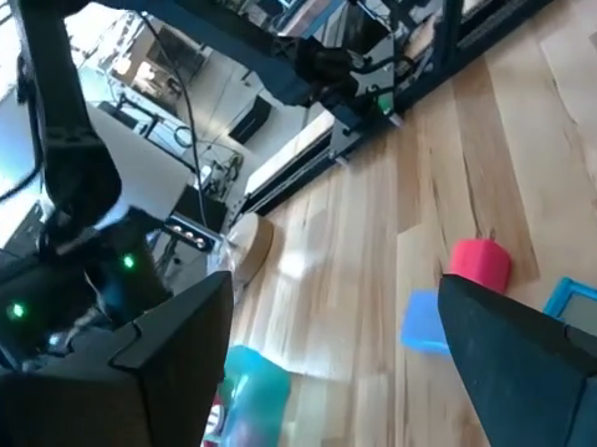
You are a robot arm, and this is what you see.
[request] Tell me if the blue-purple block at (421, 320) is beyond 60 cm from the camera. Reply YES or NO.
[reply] NO
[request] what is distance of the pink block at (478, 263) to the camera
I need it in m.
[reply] 0.287 m
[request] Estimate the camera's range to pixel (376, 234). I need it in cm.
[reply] 45.9 cm
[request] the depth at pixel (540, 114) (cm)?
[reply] 34.9 cm
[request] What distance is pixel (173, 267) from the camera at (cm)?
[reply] 349.1 cm
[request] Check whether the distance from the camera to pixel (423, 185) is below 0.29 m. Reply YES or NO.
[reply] NO
